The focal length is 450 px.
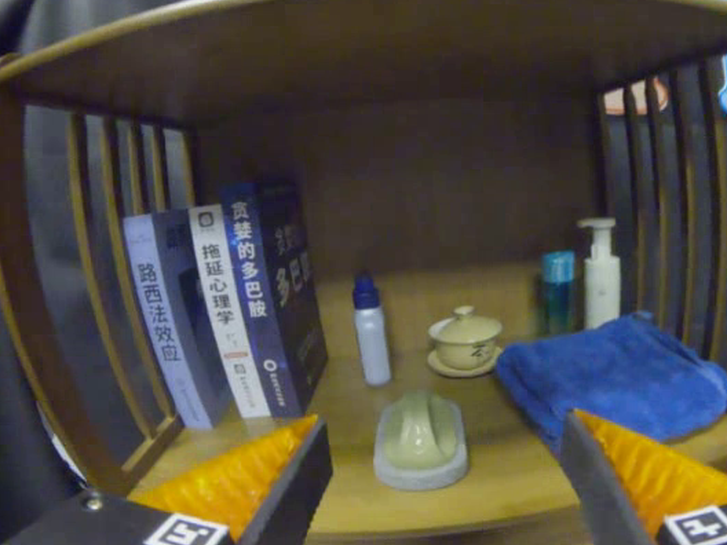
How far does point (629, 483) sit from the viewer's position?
0.288ft

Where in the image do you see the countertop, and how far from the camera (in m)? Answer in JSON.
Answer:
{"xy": [439, 503], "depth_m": 0.288}

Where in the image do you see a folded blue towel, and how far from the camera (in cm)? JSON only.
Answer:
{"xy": [624, 376], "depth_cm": 32.8}

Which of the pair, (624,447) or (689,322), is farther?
(689,322)

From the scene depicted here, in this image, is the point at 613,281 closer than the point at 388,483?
No

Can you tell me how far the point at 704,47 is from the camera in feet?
0.793

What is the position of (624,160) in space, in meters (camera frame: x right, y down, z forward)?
(0.331, -0.167, 0.494)

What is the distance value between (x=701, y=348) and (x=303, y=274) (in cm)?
45.0

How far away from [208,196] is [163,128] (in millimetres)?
122

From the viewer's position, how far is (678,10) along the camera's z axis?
0.593 feet

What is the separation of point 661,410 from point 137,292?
46.6 cm

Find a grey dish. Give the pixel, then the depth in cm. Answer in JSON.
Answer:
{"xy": [422, 438], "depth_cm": 31.5}

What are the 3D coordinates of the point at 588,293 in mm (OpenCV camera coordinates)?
(265, 32, 487)

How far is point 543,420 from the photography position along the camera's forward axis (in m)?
0.322

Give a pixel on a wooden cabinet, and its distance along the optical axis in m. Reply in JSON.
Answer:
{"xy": [398, 35], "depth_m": 0.269}

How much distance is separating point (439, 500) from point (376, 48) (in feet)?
1.274

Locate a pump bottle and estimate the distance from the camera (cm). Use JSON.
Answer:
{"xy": [601, 273], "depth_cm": 47.1}

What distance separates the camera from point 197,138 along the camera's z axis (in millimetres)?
536

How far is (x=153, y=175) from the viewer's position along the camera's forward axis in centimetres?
45.2

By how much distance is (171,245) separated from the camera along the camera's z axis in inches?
16.15

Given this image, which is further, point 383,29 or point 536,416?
point 536,416

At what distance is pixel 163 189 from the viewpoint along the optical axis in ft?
1.504

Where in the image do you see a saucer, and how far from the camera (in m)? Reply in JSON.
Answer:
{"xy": [455, 373], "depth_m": 0.477}
